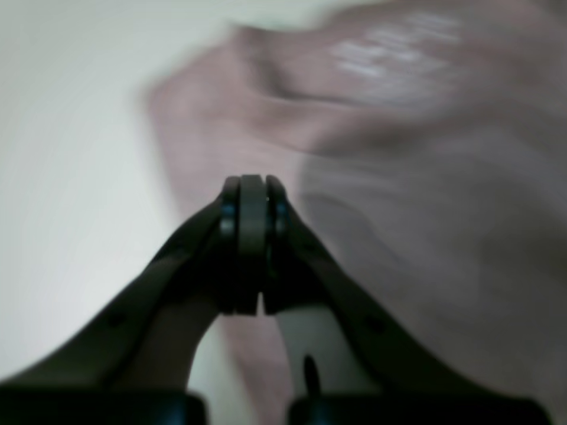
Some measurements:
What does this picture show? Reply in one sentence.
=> A blurry close-up shows a dark gripper reaching over a crumpled, greyish piece of what looks like fabric on a pale surface.
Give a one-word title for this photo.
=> Gripper
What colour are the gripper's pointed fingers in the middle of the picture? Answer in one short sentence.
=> They are black.
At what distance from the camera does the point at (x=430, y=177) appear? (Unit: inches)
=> About 7.4 inches
